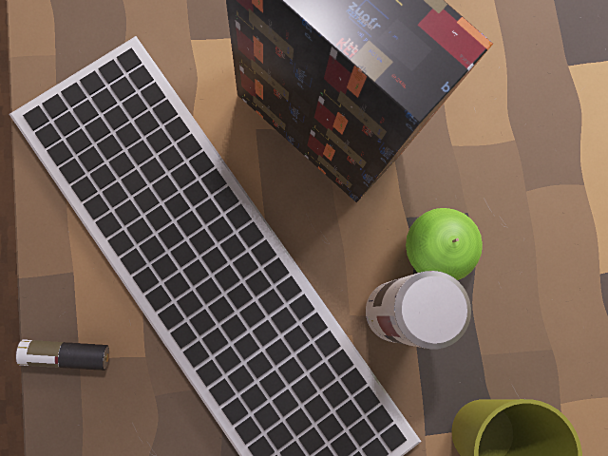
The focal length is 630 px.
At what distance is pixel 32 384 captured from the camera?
0.533 meters

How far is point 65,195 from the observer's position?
54.4 cm

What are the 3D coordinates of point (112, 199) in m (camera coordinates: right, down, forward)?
(-0.164, -0.025, 0.542)

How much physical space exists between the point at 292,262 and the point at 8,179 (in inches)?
42.87

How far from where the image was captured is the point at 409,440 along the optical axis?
53.2cm

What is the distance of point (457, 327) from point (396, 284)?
0.055m

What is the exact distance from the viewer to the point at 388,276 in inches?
22.24

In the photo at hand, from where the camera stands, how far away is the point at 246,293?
538 millimetres

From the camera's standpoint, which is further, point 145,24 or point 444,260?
point 145,24

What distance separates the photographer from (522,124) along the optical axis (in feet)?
1.945

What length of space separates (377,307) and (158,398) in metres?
0.204

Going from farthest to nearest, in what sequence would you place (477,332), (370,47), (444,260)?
(477,332)
(444,260)
(370,47)

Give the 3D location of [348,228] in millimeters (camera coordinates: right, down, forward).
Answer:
(40, 0, 569)

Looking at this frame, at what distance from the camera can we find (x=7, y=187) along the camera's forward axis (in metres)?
1.408

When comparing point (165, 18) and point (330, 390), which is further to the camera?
point (165, 18)

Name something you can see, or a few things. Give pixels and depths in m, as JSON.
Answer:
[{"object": "can", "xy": [420, 310], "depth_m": 0.428}, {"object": "box", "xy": [350, 75], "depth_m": 0.356}, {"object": "keyboard", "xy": [207, 266], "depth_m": 0.542}, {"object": "battery", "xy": [63, 354], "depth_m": 0.518}]

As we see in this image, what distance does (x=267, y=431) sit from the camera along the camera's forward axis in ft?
1.726

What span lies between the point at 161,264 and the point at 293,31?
0.251m
